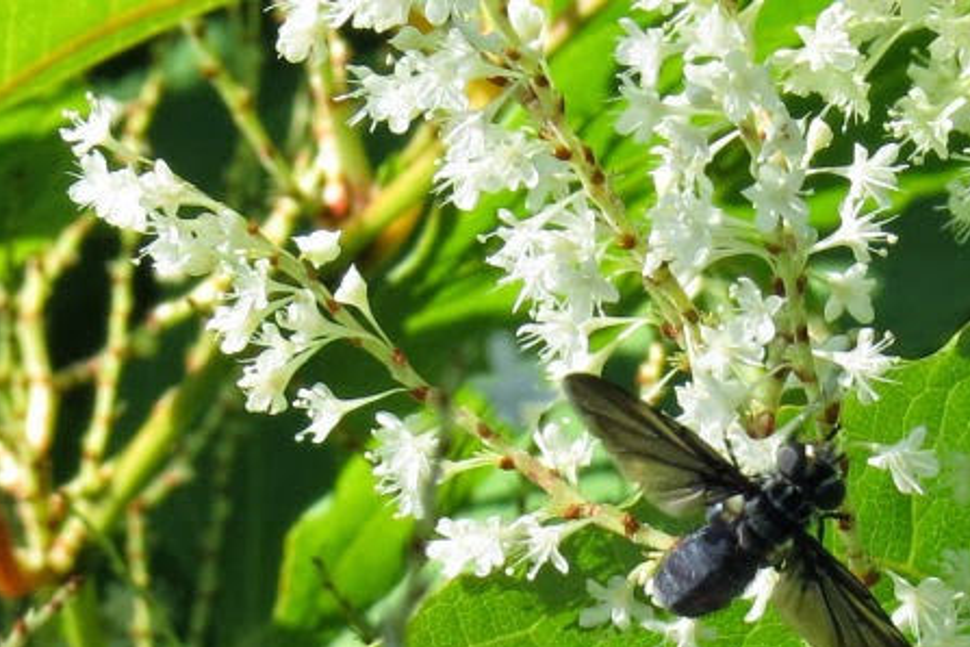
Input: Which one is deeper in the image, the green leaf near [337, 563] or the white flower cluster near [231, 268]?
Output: The green leaf, I'd say.
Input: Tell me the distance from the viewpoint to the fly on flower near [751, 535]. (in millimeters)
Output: Depth: 123mm.
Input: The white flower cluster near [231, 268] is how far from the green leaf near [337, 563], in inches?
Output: Estimated: 1.9in.
